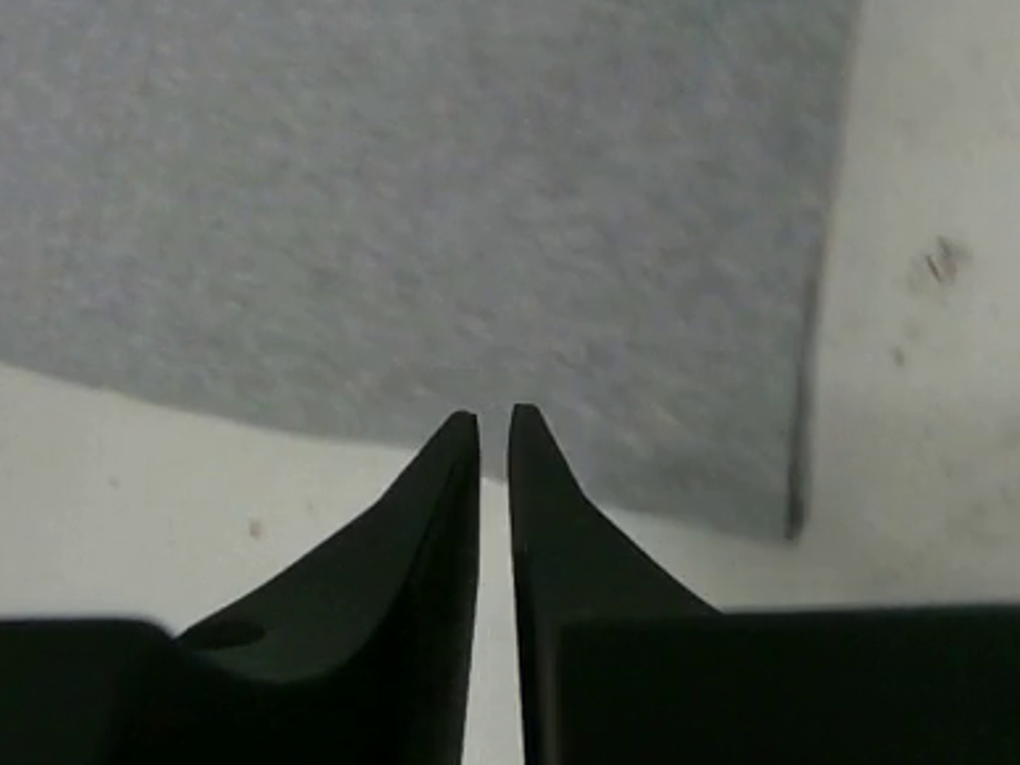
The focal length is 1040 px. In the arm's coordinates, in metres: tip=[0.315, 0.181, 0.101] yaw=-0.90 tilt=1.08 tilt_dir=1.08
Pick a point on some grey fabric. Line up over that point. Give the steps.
Grey fabric: pixel (346, 30)
Where the gripper would land: (724, 412)
Error right in the picture: about -0.101 m
Error up in the picture: about 0.098 m
Picture right, in the arm's axes = (cos(yaw), sin(yaw)) = (cos(-0.90), sin(-0.90)) = (0.622, -0.783)
Picture up, in the arm's axes = (-sin(yaw), cos(yaw)) = (0.783, 0.622)
Move = error right * picture right + error up * picture up = -0.101 * (0.622, -0.783) + 0.098 * (0.783, 0.622) = (0.014, 0.140) m
Target = tip + move = (0.315, 0.181) + (0.014, 0.140) = (0.329, 0.321) m
Distance to move = sqrt(0.014^2 + 0.140^2) = 0.141 m
Already lined up (within 0.02 m)? 0.141 >= 0.02, so no
